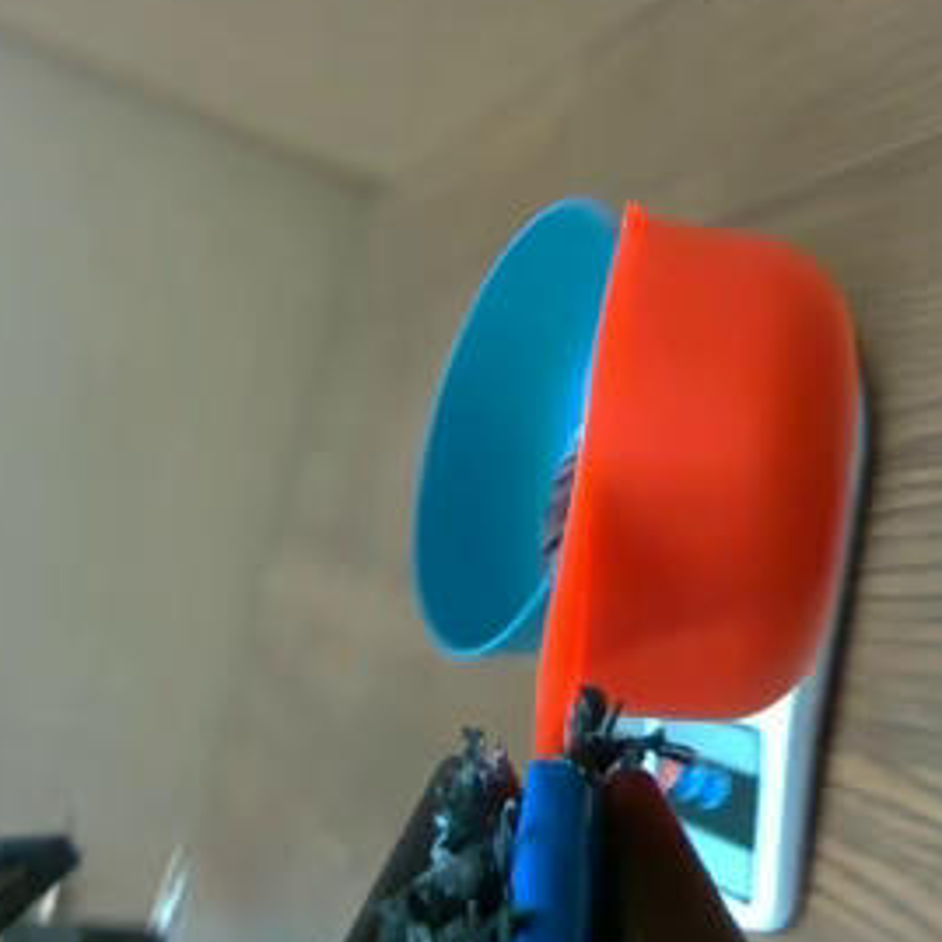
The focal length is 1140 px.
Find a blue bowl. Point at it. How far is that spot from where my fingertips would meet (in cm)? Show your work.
Where the fingertips would meet: at (580, 822), depth ~ 9.5 cm
Blue bowl: at (509, 393), depth ~ 48.6 cm
Ahead = object depth - fingertip depth = 48.6 - 9.5 = 39.1 cm
Right of the fingertips ~ -3.1 cm
Down from the fingertips ~ -3.9 cm
Straight-line distance = sqrt(ahead**2 + right**2 + down**2) = sqrt(39.1**2 + (-3.1)**2 + (-3.9)**2) = 39.4 cm
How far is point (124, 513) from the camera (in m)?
1.09
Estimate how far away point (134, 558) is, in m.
1.10
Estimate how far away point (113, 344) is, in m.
1.08
